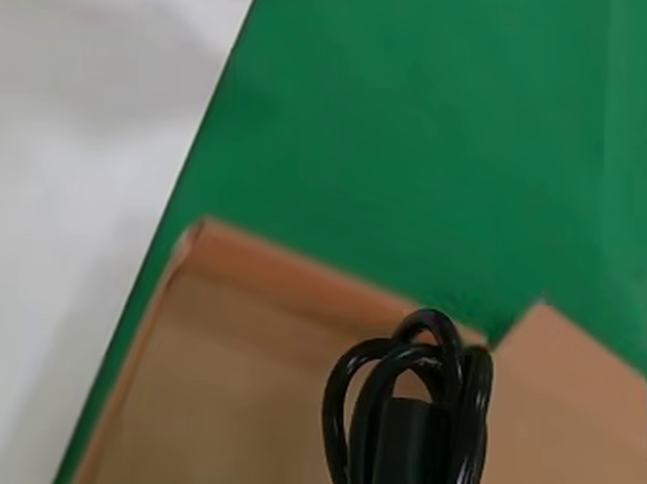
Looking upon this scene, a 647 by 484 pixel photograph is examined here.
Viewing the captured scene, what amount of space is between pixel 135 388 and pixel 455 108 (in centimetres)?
31.1

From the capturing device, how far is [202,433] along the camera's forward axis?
0.387 meters

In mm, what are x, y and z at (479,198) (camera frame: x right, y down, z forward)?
(110, -30, 528)

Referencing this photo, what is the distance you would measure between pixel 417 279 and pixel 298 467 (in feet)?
0.478

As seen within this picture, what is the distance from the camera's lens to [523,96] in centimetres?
58.8

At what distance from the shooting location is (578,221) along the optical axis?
0.560 metres

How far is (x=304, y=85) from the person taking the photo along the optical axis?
1.657ft

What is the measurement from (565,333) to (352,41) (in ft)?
0.821

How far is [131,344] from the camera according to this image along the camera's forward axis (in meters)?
0.353

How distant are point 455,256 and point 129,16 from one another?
0.256 meters

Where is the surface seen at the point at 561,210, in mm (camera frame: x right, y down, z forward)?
(179, -24, 557)

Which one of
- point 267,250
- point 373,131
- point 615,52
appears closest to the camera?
point 267,250

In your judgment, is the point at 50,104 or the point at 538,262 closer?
the point at 50,104

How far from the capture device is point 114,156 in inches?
16.83

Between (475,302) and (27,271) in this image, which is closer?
(27,271)

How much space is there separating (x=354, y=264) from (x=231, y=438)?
0.134 metres

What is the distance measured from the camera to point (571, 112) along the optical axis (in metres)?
0.605

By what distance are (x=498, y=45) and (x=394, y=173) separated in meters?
0.171

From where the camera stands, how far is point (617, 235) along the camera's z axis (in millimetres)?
571

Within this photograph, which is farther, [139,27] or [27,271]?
[139,27]

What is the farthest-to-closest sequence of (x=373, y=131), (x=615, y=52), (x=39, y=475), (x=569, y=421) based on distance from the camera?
(x=615, y=52)
(x=373, y=131)
(x=569, y=421)
(x=39, y=475)

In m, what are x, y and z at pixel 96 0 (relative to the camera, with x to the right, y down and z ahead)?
(-0.136, -0.145, 0.464)

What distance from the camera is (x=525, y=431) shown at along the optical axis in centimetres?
41.7
